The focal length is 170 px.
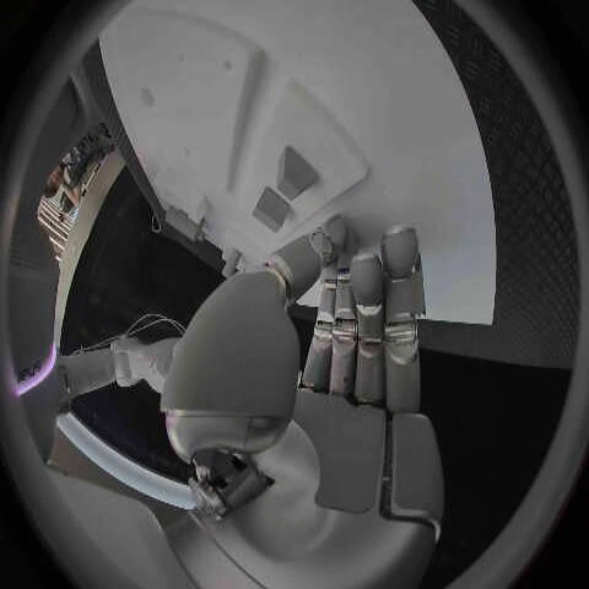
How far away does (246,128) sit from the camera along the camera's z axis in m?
0.079

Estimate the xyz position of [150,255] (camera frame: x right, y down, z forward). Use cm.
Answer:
(-97.3, -20.0, 82.8)

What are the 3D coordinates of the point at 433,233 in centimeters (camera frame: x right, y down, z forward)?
(8.0, -2.8, 7.5)

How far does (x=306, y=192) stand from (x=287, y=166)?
0.98 inches

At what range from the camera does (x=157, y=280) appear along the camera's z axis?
0.862 m

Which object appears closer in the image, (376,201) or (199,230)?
(376,201)

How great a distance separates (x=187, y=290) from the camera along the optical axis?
993 millimetres

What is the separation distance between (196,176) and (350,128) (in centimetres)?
14.5

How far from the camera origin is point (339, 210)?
102 mm

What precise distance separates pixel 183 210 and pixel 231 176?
0.447 feet

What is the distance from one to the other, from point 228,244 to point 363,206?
0.194m

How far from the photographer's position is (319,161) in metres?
0.071

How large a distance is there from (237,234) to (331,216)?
13.5cm

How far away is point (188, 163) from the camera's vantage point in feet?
0.377

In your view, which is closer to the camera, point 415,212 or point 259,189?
point 415,212

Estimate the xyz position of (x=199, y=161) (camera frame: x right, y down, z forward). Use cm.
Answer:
(-8.2, -8.9, 10.8)

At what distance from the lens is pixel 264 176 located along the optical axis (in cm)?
9.5

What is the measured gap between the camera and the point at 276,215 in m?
0.103

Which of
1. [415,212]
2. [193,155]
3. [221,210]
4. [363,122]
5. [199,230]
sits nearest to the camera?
[363,122]

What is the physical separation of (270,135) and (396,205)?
0.073 metres

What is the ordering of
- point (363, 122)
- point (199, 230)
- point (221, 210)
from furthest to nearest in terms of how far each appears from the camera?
point (199, 230), point (221, 210), point (363, 122)

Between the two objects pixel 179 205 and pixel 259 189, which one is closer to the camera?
pixel 259 189

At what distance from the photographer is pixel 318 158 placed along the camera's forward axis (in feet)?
0.231
